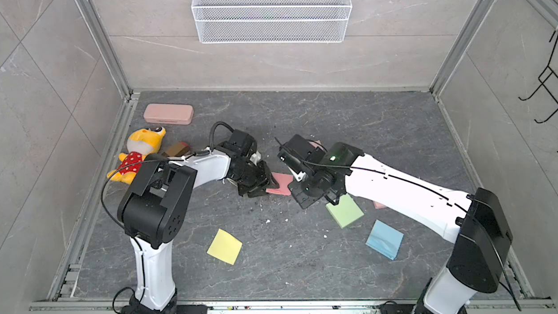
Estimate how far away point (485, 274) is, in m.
0.445
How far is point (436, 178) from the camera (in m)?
1.005
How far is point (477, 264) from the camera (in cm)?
44.1
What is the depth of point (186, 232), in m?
0.891
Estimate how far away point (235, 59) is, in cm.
117.0
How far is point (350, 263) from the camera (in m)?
0.841
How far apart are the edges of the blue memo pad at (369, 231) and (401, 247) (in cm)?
8.5
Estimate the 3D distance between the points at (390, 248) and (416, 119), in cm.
49.5
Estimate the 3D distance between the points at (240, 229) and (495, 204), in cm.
61.9
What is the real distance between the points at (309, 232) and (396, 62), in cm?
68.5
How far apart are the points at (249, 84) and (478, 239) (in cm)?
94.5
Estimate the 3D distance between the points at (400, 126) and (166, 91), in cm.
87.0
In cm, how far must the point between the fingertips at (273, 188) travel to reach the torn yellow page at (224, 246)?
21.0
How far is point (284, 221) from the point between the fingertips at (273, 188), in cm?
9.7
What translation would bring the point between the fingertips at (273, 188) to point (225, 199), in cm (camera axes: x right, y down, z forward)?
-14.1, 3.1, -0.3
